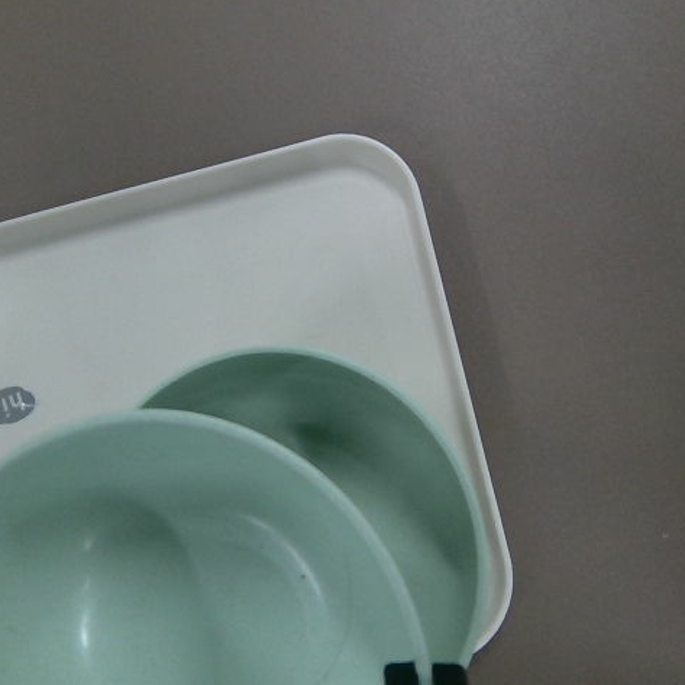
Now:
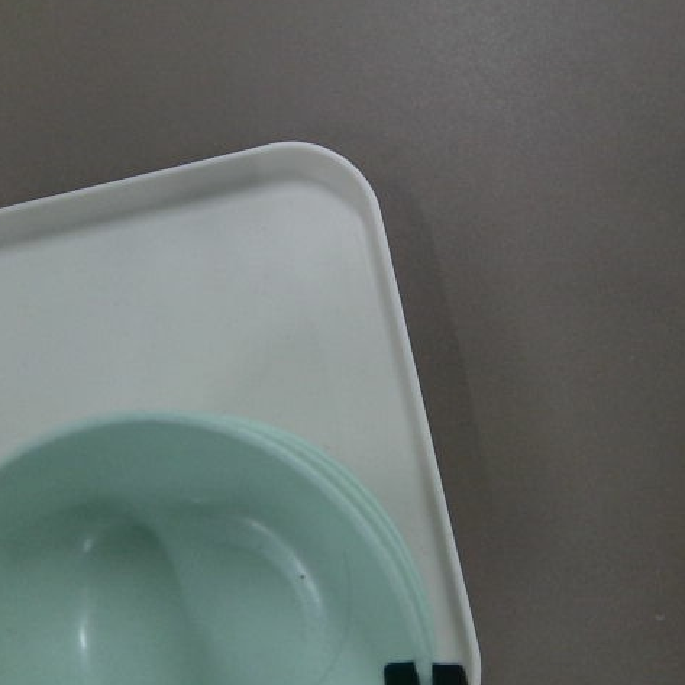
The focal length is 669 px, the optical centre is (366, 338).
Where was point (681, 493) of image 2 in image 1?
[683, 429]
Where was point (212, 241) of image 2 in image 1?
[273, 221]
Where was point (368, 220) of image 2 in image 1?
[409, 200]
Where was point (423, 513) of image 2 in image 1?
[461, 450]
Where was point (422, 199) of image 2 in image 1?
[455, 180]
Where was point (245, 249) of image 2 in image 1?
[302, 228]
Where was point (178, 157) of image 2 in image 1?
[242, 149]
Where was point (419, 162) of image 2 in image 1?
[452, 149]
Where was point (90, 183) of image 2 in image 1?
[166, 173]
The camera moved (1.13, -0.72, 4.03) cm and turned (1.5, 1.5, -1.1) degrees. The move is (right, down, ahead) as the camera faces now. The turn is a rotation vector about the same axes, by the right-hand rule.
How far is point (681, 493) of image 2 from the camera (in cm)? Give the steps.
In image 1: (683, 429)
Lens distortion: small
With the camera's turn undone = (683, 429) rotated by (-1.5, -1.5, 1.1) degrees = (661, 452)
Shift in y = 452 - 493 = -41 px
Pixels from centre = 452 - 338 = 114 px
Depth = (focal length · move down - pixels from centre · move ahead) / shift = (669 · (-0.72) - 114 · 4.03) / (-41) = (-481.68 - 459.42) / (-41) = -941.1 / (-41) = 23.0 cm
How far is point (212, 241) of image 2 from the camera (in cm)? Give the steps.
In image 1: (273, 221)
Lens distortion: small
With the camera's turn undone = (273, 221) rotated by (-1.5, -1.5, 1.1) degrees = (258, 237)
Shift in x = 258 - 212 = 46 px
Pixels from centre = 258 - 366 = -108 px
Depth = (focal length · move right - pixels from centre · move ahead) / shift = (669 · 1.13 - (-108) · 4.03) / 46 = (755.97 - (-435.24)) / 46 = 1191.21 / 46 = 25.9 cm
